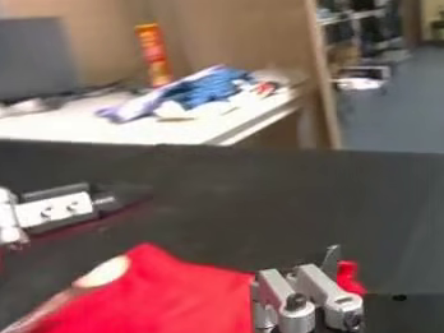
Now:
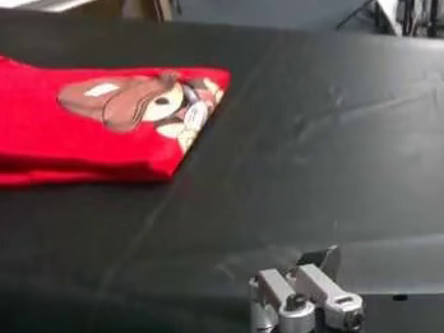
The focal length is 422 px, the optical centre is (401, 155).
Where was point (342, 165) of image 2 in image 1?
out of view
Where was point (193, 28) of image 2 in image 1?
[353, 160]
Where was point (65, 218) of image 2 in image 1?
out of view
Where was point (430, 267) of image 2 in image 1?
out of view
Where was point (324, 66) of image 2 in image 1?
out of view
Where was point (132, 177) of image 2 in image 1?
out of view
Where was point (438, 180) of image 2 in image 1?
out of view
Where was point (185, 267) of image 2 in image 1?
out of view
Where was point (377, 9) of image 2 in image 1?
out of view
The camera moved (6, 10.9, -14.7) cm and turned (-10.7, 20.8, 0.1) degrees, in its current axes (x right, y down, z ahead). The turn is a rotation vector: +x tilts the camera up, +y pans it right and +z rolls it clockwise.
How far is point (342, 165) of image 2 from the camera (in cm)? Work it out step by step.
In image 1: out of view, so can't triangulate
Depth by eye: about 40.6 cm
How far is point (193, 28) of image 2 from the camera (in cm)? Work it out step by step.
In image 1: (353, 160)
Lens distortion: small
With the camera's turn undone = (353, 160) rotated by (10.7, -20.8, -0.1) degrees = (180, 76)
Shift in y = 76 - 28 = 48 px
Pixels from centre = 76 - 155 = -79 px
Depth = (focal length * move down - pixels from centre * move ahead) / shift = (422 * 10.9 - (-79) * (-14.7)) / 48 = (4599.8 - 1161.3) / 48 = 3438.5 / 48 = 71.6 cm
